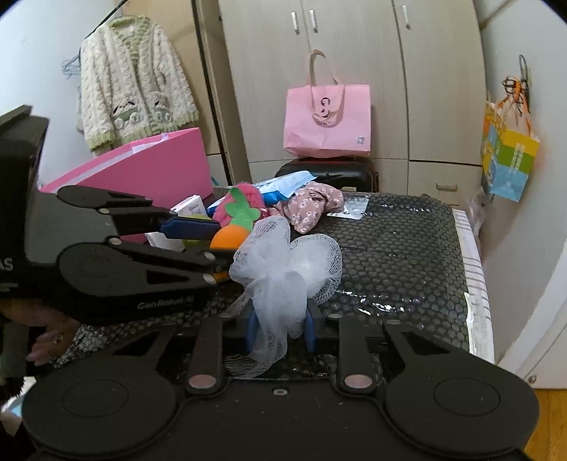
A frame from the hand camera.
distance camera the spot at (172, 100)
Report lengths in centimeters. 104.7 centimetres
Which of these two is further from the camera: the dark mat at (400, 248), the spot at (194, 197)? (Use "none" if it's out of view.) the spot at (194, 197)
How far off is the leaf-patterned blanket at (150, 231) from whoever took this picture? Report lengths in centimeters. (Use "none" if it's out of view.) none
